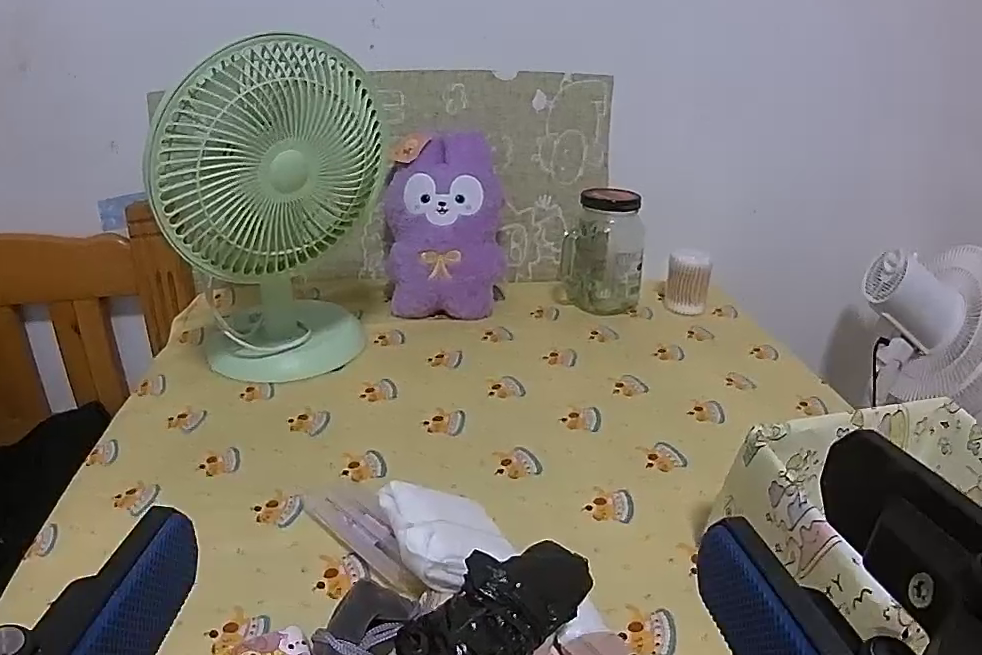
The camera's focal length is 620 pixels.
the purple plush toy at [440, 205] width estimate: 5.0 inches
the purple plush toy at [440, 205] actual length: 8.6 inches
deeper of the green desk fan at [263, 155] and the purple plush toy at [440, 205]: the purple plush toy
